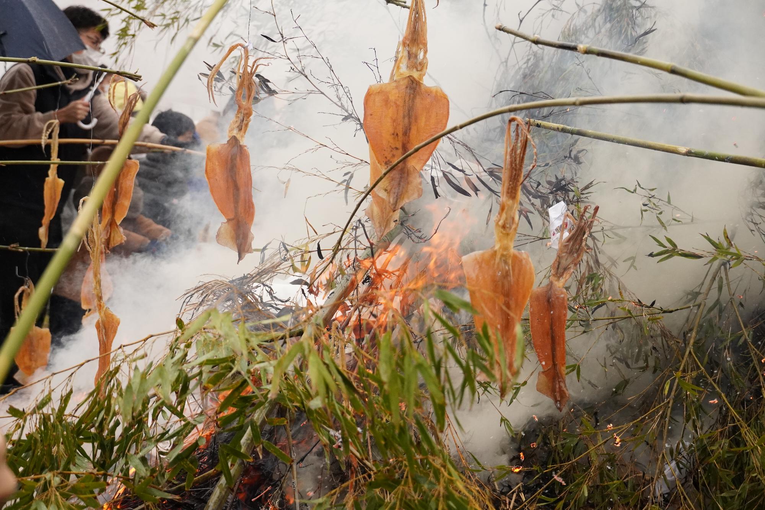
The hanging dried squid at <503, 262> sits 94.4 centimeters from the camera.
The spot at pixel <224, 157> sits 120.1 centimeters from the camera.
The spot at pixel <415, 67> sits 103.4 centimeters from the camera.
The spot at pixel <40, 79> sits 138.7 centimeters from the camera.
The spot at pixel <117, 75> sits 140.4 centimeters from the camera.
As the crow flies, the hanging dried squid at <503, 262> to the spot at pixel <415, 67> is 35.2 centimeters.
